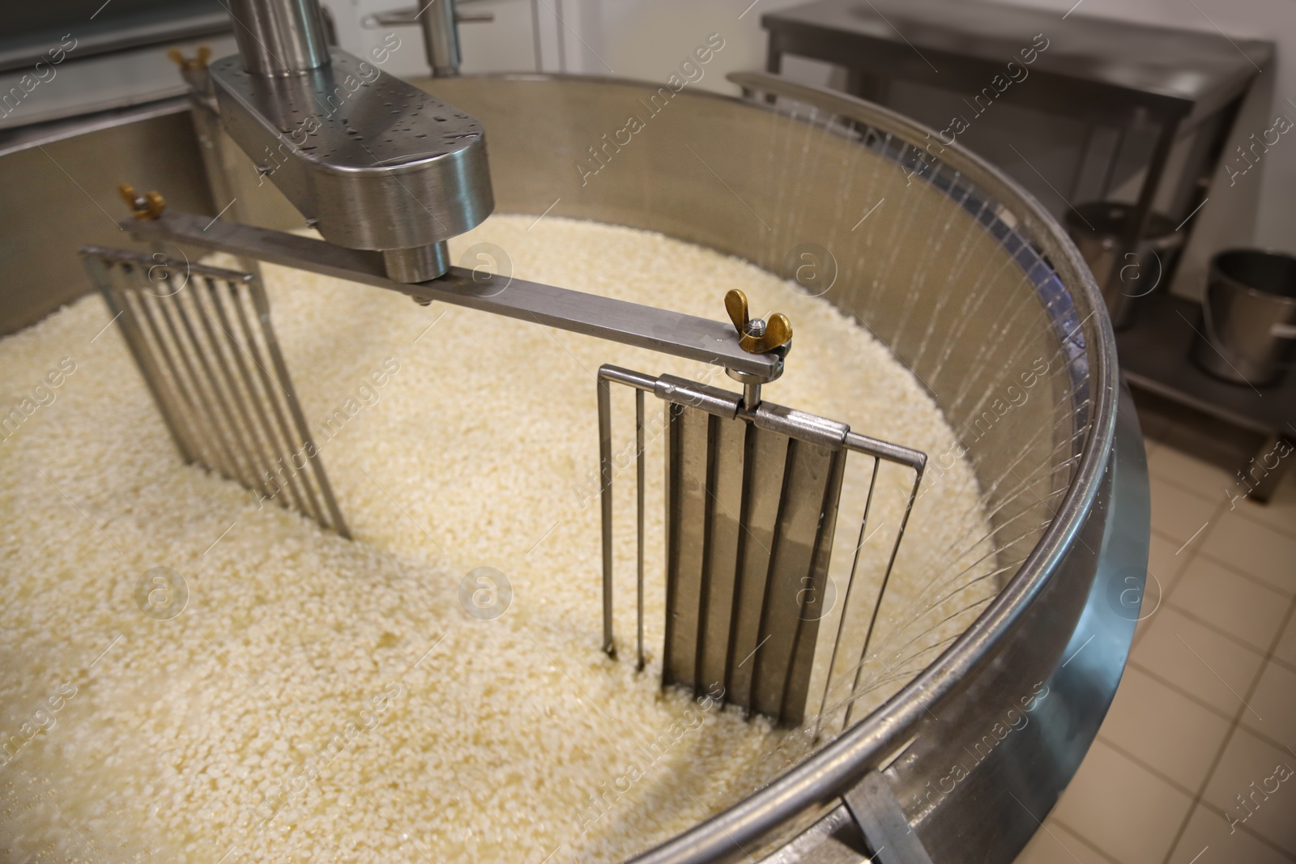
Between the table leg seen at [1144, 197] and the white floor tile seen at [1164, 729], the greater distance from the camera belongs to the table leg.
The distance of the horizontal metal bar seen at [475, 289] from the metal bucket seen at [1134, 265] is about 5.7 feet.
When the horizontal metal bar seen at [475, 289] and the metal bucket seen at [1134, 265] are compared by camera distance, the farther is the metal bucket.
